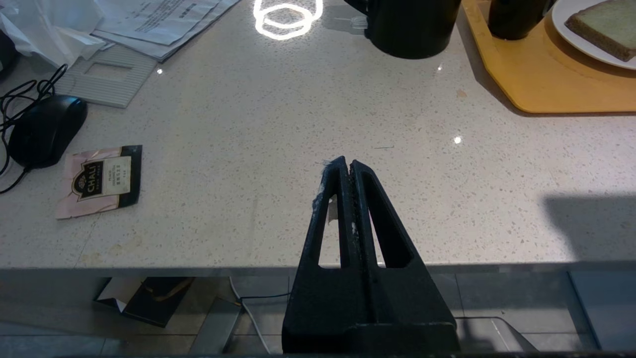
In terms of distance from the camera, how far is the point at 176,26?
54.3 centimetres

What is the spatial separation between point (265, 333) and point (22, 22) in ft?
3.168

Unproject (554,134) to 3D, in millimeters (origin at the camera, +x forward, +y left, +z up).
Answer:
(423, -310, 60)

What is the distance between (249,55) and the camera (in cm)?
51.3

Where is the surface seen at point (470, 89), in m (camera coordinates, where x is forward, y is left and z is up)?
(0.468, -0.219, 0.131)

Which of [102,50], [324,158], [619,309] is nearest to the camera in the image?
[324,158]

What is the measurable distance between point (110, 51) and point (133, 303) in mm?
801

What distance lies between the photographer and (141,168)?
0.402 meters

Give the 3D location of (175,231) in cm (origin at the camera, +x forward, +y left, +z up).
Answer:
(35.9, 15.9, -5.6)

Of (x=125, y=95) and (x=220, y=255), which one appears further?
(x=125, y=95)

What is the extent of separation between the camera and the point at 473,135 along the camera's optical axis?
424mm

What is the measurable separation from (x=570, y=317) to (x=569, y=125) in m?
0.968

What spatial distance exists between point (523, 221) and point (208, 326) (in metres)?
0.985

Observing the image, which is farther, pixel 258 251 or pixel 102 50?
pixel 102 50

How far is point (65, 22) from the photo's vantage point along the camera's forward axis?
20.69 inches

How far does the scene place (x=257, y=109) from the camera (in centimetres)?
45.2

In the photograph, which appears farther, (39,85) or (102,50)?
(102,50)

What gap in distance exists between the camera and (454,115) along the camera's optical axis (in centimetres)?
44.3

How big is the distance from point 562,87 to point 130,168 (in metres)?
0.598

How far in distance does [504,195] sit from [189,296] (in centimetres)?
107.0

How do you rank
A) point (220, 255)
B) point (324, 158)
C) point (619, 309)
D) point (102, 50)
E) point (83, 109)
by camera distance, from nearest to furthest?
1. point (220, 255)
2. point (324, 158)
3. point (83, 109)
4. point (102, 50)
5. point (619, 309)

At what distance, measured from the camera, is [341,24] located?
0.554 meters

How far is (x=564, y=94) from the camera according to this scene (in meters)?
0.456
